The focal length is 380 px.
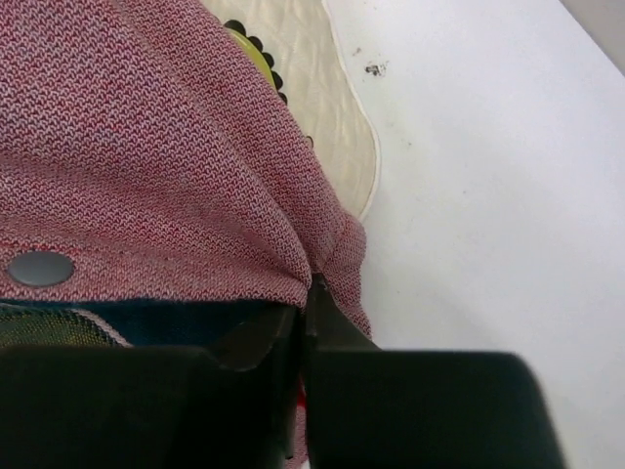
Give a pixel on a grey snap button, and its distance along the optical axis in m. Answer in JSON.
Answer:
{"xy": [39, 267], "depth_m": 0.087}

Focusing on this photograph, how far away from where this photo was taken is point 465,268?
10.27 inches

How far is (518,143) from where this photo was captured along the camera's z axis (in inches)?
10.60

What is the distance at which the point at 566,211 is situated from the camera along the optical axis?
27.8cm

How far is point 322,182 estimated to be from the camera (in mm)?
118

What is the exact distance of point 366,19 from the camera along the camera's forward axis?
247mm

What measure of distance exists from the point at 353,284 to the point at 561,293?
211 mm

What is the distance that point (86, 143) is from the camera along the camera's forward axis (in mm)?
85

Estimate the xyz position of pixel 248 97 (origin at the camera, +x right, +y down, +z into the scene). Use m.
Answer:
(-0.020, -0.037, 0.106)

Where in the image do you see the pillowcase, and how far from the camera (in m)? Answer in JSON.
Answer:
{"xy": [146, 165], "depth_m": 0.092}

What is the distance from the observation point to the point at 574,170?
0.28m

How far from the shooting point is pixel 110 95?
85 mm

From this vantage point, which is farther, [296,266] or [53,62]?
[296,266]

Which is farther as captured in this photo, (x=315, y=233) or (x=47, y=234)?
(x=315, y=233)

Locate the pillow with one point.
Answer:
[327, 107]

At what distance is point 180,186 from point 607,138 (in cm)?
31.9

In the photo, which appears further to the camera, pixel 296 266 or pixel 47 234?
pixel 296 266

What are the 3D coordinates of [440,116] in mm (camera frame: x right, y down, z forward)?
(81, -78, 258)

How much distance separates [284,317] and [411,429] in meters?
0.07

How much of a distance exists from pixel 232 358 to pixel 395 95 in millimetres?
223
